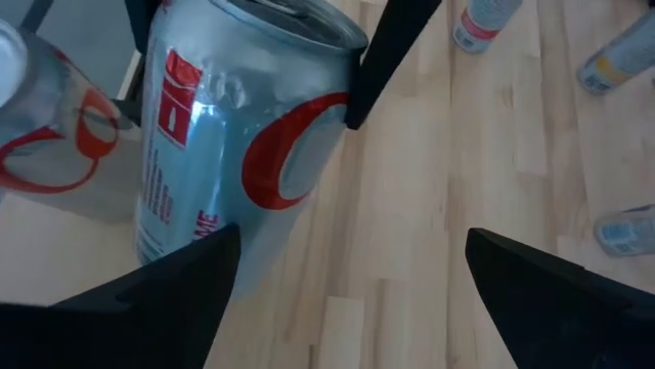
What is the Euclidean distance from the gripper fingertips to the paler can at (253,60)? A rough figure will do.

approx. 0.06m

